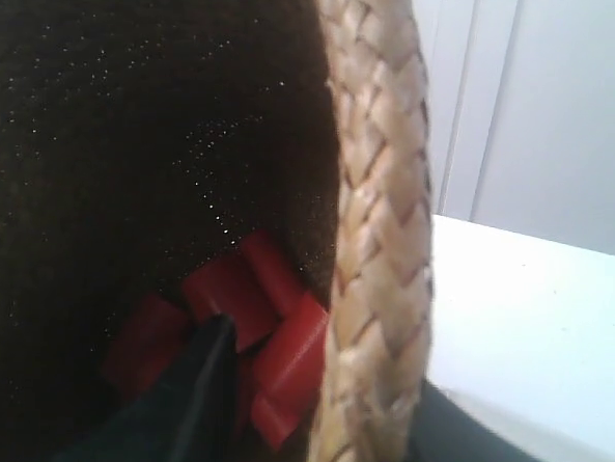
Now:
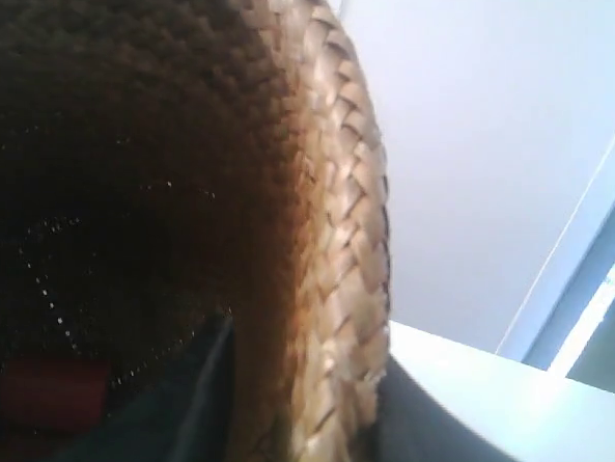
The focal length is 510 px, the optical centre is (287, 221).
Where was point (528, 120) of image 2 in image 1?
out of view
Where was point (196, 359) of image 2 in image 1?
on the gripper
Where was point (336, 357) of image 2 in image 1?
moved
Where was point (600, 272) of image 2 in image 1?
out of view
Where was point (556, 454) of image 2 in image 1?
out of view
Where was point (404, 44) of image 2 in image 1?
out of view
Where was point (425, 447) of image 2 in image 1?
on the gripper
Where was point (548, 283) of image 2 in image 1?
out of view
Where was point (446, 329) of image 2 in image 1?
out of view
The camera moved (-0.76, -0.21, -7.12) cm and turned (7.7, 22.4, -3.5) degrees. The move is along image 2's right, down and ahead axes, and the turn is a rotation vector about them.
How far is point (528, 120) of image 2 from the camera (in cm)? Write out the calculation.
In image 1: out of view, so can't triangulate
Estimated depth ≈ 91.7 cm
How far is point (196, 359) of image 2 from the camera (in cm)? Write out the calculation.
In image 1: it moves with the camera, so can't triangulate
Estimated depth ≈ 9.3 cm
